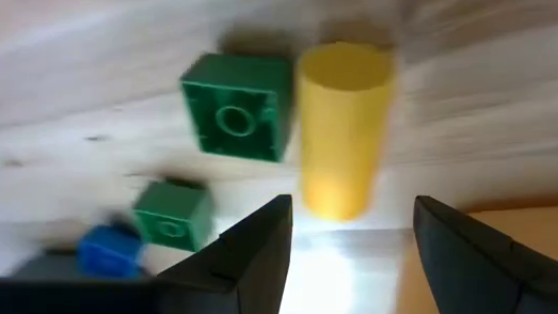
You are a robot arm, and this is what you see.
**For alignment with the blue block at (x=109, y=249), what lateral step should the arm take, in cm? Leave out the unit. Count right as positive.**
-14

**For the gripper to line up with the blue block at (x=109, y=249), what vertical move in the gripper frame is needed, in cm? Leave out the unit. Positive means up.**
-8

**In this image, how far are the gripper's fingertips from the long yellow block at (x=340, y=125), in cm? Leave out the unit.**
3

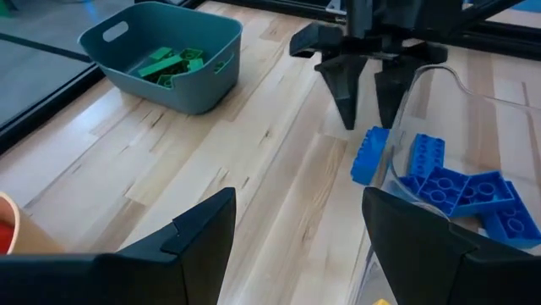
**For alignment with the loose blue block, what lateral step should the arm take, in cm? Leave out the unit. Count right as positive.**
+10

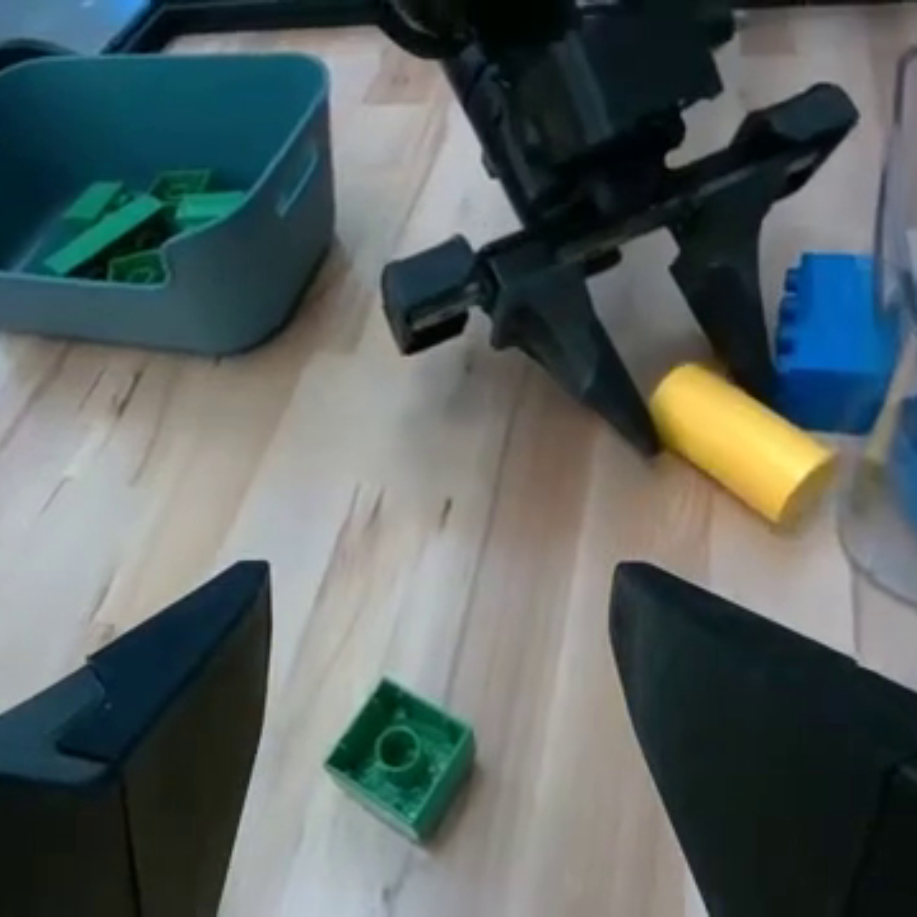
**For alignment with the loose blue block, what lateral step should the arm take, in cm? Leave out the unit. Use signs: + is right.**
+16

